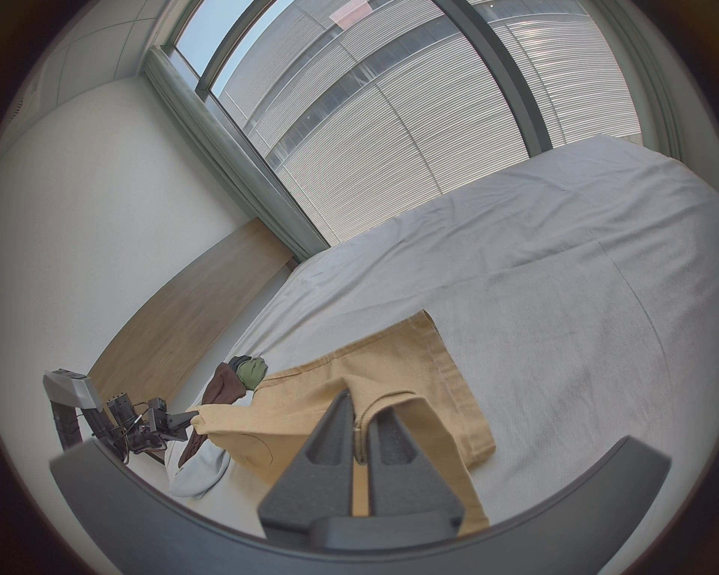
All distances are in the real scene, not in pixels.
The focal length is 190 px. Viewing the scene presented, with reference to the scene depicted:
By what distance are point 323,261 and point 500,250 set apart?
35.19 inches

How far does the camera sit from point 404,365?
27.2 centimetres

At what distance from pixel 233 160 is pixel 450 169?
4.170 ft

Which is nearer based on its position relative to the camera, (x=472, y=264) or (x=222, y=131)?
(x=472, y=264)

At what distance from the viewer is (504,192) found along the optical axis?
0.476m

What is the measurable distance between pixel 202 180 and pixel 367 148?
3.771 ft

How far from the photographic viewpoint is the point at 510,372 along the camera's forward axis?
17.5 centimetres

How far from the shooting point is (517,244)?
30.6 cm

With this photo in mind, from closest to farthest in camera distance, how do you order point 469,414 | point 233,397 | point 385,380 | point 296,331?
point 469,414 → point 385,380 → point 233,397 → point 296,331

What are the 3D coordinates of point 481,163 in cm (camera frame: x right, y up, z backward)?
(60.5, 61.2, -75.8)

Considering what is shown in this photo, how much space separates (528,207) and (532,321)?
344 mm

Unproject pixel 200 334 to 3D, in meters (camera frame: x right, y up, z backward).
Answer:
(-0.797, -0.237, -0.795)

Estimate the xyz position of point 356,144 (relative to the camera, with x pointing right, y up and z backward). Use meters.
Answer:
(-0.012, 0.780, -0.908)

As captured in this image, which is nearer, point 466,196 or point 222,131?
point 466,196

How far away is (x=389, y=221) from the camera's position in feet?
3.057

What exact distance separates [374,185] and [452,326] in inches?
38.65

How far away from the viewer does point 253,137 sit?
1028 mm

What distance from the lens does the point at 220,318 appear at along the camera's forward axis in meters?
0.896

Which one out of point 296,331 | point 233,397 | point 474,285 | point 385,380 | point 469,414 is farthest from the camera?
point 296,331

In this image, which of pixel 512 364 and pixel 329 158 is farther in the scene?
pixel 329 158

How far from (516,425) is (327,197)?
4.269 feet

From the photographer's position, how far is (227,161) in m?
0.956

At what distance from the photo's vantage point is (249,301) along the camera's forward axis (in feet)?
3.445
